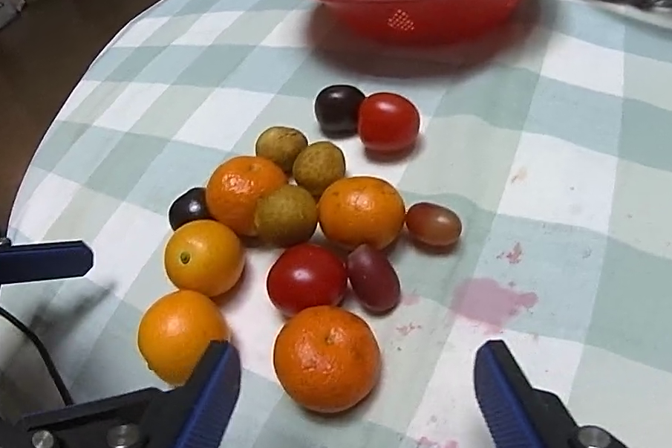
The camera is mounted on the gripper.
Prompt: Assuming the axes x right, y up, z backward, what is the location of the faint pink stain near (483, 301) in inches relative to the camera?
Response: (2.1, -1.1, -7.1)

